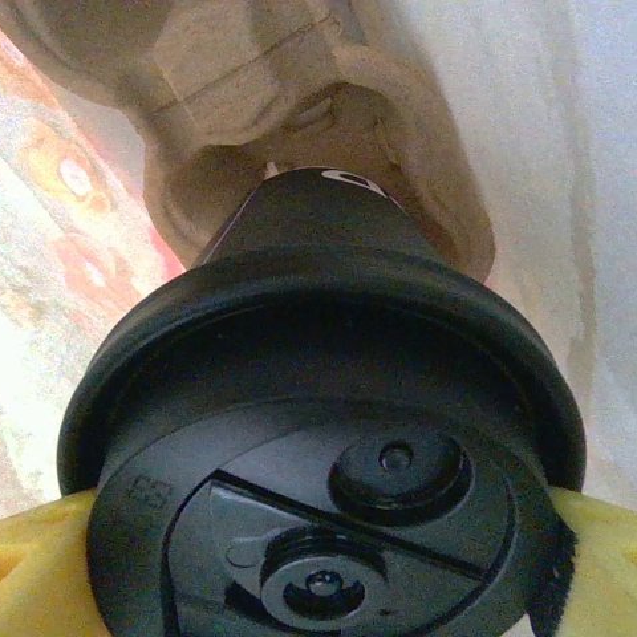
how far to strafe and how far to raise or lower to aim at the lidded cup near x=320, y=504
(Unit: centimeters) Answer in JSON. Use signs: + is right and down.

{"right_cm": 0.0, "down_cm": -1.6}

